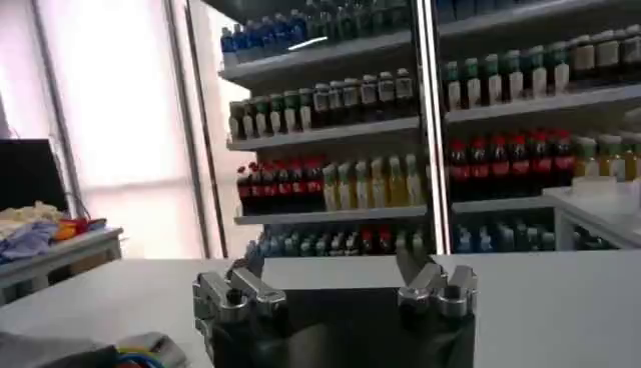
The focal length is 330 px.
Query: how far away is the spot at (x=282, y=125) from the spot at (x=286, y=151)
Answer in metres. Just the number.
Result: 0.29
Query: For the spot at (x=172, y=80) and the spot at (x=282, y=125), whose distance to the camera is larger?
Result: spot at (x=172, y=80)
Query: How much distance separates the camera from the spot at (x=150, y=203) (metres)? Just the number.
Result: 2.53
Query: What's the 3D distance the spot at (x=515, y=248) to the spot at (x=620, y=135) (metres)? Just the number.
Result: 0.53
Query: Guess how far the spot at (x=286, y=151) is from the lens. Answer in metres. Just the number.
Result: 1.81
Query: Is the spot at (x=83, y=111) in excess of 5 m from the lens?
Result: no
